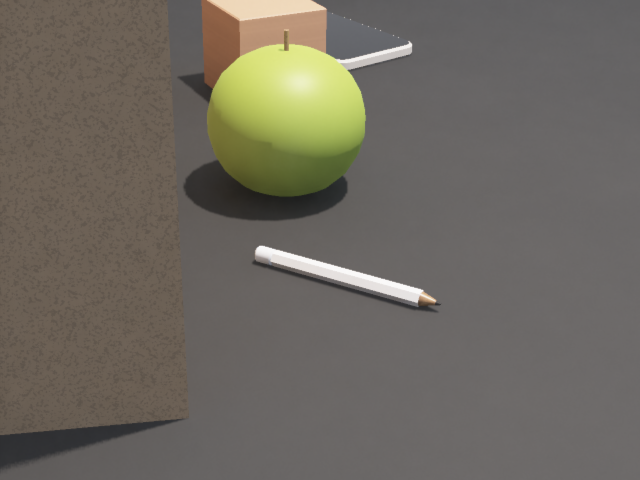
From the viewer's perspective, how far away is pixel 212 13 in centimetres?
64.9

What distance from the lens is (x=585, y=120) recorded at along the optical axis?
25.17 inches

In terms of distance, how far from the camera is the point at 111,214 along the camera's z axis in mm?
335

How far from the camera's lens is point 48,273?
34.1 cm

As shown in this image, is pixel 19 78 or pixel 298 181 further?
pixel 298 181

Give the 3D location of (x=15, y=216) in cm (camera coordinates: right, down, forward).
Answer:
(-9.5, -0.7, 32.9)

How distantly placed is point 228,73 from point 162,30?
205 millimetres

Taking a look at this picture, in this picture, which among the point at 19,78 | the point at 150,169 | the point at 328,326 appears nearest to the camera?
the point at 19,78

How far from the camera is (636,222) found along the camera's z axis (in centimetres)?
51.9

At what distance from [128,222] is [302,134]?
172 millimetres

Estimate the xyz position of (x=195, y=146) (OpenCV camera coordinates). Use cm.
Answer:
(-7.0, -5.3, 59.4)

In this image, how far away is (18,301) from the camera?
343mm

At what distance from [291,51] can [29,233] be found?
21.6cm

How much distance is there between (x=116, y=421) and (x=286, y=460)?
0.208ft

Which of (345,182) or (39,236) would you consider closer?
(39,236)

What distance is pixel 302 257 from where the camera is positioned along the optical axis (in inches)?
18.44

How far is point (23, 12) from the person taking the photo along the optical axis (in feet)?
0.986
